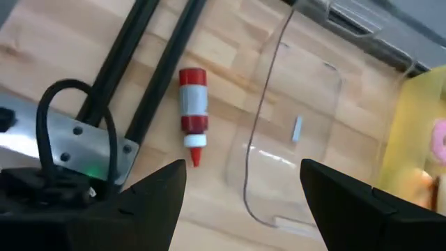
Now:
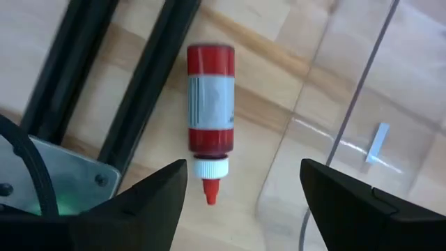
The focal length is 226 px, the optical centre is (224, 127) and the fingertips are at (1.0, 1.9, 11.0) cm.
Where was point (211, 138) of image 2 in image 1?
[194, 121]
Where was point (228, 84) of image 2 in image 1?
[203, 90]
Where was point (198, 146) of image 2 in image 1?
[186, 126]
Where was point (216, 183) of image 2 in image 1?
[199, 151]
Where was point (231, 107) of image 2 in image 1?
[205, 103]
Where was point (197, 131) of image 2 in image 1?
[186, 117]
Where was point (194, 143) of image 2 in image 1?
[184, 125]
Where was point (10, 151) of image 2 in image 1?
[70, 132]
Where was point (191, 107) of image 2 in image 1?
[183, 104]
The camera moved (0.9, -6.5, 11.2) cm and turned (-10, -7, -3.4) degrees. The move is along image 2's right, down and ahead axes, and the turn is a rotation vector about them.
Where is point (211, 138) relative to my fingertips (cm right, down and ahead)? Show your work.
In image 1: (194, 121)
Lens distortion: small
Corrected for the turn = (194, 121) rotated by (10, 7, 3.4) degrees = (223, 80)
Shift in y = 80 - 138 = -58 px
Pixels from centre = 80 - 127 = -47 px
Depth = (focal length * move down - pixels from centre * move ahead) / shift = (226 * (-6.5) - (-47) * 11.2) / (-58) = (-1469 - (-526.4)) / (-58) = -942.6 / (-58) = 16.3 cm
Right of the camera = (x - centre x) * depth / focal length = (211 - 224) * 16.3 / 226 = -0.9 cm
Down from the camera = (y - centre y) * depth / focal length = (138 - 127) * 16.3 / 226 = 0.8 cm
Offset = (right, down, depth) - fingertips = (-0.9, 0.8, 16.3) - (1.0, 1.9, 11.0) = (-1.9, -1.1, 5.3) cm
Between the fingers? no
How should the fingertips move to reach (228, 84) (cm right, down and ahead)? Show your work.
In image 1: (203, 90)
Lens distortion: small
Corrected for the turn = (203, 90) rotated by (10, 7, 3.4) degrees = (234, 48)
Shift in y = 48 - 84 = -36 px
Pixels from centre = 48 - 127 = -79 px
Depth = (focal length * move down - pixels from centre * move ahead) / shift = (226 * (-6.5) - (-79) * 11.2) / (-36) = (-1469 - (-884.8)) / (-36) = -584.2 / (-36) = 16.2 cm
Right of the camera = (x - centre x) * depth / focal length = (228 - 224) * 16.2 / 226 = 0.3 cm
Down from the camera = (y - centre y) * depth / focal length = (84 - 127) * 16.2 / 226 = -3.1 cm
Offset = (right, down, depth) - fingertips = (0.3, -3.1, 16.2) - (1.0, 1.9, 11.0) = (-0.7, -5.0, 5.2) cm
Between the fingers? no
